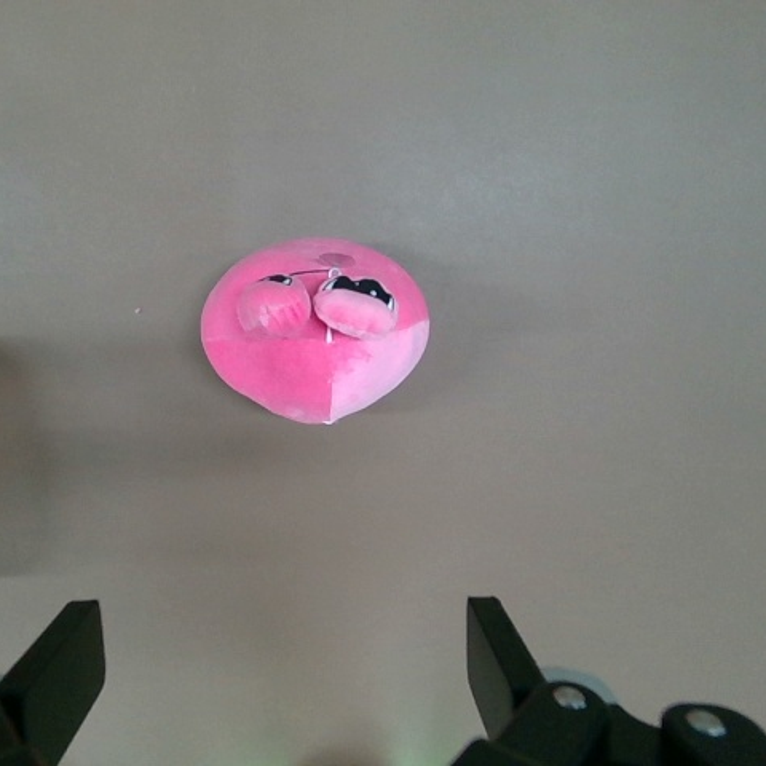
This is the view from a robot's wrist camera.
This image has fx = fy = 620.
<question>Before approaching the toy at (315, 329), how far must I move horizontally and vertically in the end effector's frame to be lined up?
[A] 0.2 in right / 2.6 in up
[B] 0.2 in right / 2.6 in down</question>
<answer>A</answer>
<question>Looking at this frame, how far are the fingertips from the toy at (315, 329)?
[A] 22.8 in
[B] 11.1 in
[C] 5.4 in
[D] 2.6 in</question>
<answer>B</answer>
